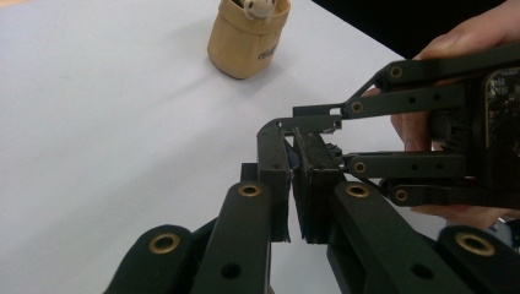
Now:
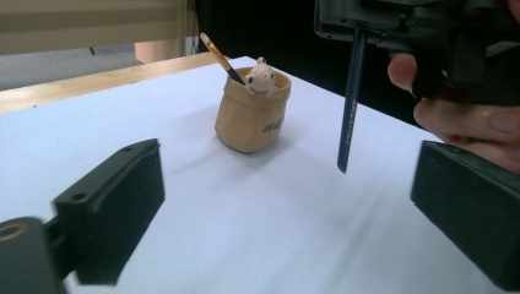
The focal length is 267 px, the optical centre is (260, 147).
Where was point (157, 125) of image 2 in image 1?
[144, 42]
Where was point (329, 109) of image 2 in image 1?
[322, 32]
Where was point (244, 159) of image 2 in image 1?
[236, 85]
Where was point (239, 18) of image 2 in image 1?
out of view
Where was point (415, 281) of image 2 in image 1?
hidden
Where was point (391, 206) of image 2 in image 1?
[367, 137]
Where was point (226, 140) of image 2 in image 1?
[219, 64]
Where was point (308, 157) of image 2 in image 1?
[298, 85]
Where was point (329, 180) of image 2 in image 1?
hidden
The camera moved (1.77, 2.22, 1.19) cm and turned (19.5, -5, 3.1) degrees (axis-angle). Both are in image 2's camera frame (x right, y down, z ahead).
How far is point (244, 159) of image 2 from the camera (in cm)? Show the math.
In image 1: (236, 85)
Lens distortion: small
With the camera's turn undone = (236, 85) rotated by (-19.5, 5, -3.1) degrees = (259, 178)
Shift in y = 178 - 159 = 19 px
Pixels from centre = 178 - 147 = 31 px
Depth = (focal length * move down - pixels from centre * move ahead) / shift = (267 * 2.22 - 31 * 1.19) / 19 = (592.74 - 36.89) / 19 = 555.85 / 19 = 29.3 cm
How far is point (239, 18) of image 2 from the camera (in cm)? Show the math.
In image 1: out of view, so can't triangulate
Depth ~ 124.4 cm
